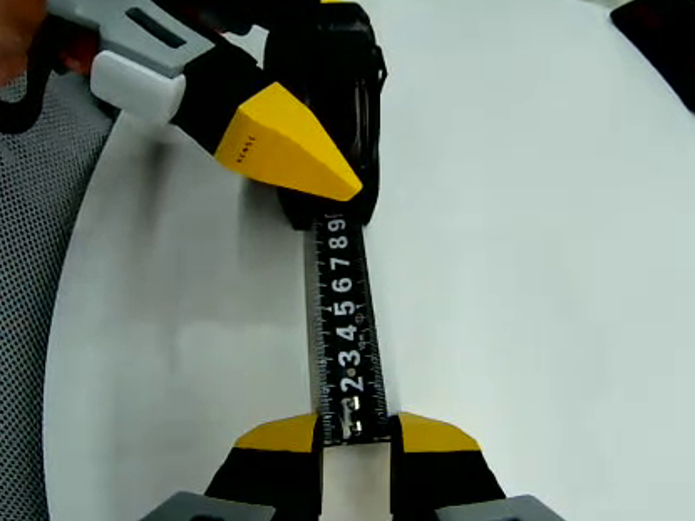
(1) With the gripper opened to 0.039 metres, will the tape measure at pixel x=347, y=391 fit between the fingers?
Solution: yes
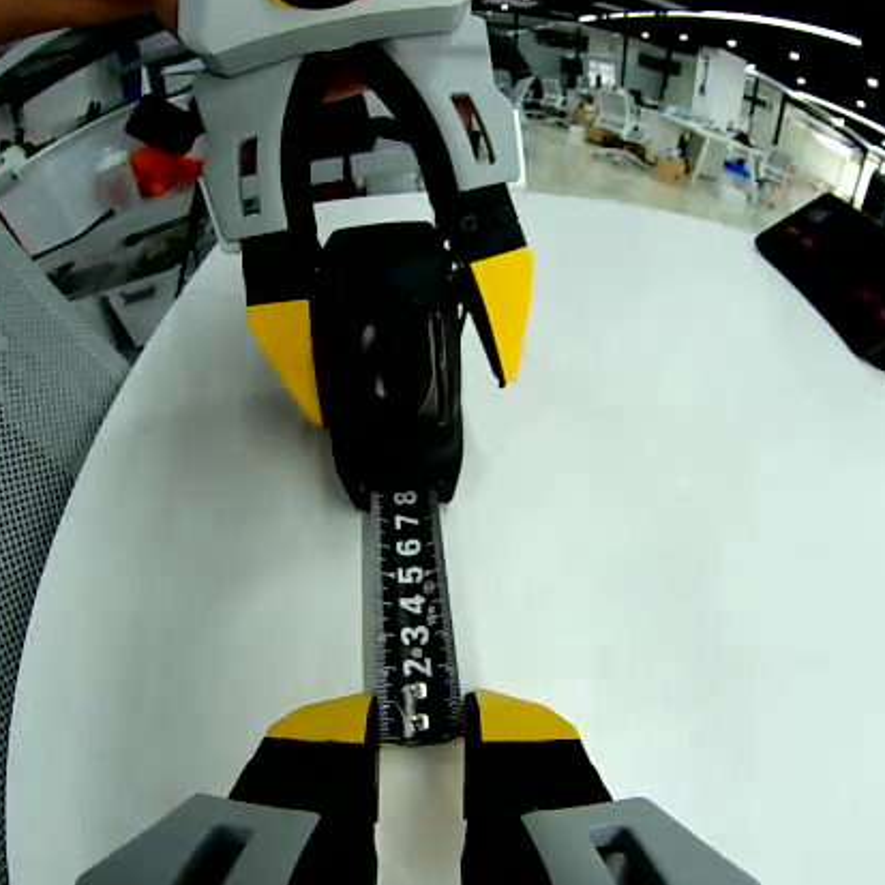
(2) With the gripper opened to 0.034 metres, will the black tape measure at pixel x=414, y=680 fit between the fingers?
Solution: yes
